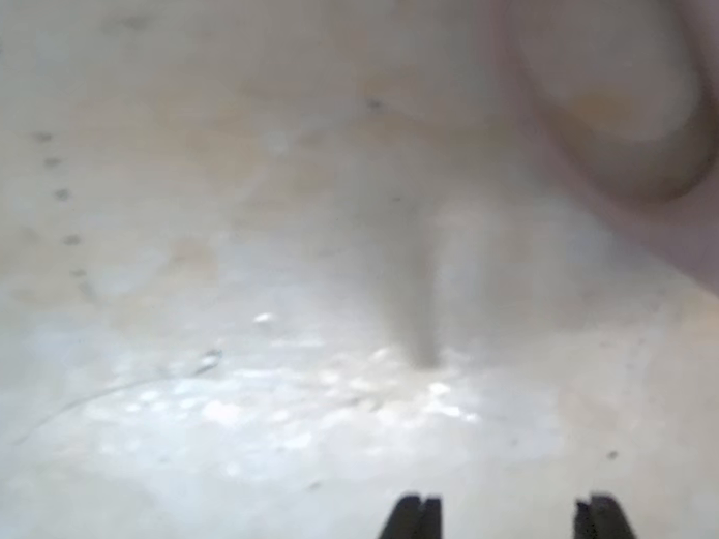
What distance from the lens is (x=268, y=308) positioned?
0.11 meters

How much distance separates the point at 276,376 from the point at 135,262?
0.03 meters

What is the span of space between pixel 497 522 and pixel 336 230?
6.0cm

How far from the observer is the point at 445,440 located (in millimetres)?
122

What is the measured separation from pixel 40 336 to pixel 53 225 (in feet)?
0.06

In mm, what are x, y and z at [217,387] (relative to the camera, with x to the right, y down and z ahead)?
(-21, 16, 119)

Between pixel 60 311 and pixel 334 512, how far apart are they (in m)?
0.05

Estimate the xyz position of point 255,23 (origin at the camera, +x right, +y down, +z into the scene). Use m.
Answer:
(-0.013, -0.031, 0.093)

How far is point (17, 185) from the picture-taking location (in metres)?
0.10

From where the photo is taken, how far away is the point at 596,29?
0.298ft

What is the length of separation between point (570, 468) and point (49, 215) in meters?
0.09

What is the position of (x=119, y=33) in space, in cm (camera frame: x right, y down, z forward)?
(-3.1, -2.9, 9.5)

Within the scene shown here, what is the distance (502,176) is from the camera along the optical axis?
0.10m

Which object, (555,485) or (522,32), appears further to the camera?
(555,485)

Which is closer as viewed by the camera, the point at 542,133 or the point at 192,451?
the point at 542,133

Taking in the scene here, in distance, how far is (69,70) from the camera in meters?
0.10

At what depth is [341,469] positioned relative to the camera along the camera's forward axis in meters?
0.13

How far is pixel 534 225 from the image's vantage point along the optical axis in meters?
0.10

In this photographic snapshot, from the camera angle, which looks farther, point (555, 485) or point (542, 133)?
point (555, 485)

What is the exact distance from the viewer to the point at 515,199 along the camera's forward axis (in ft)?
0.34
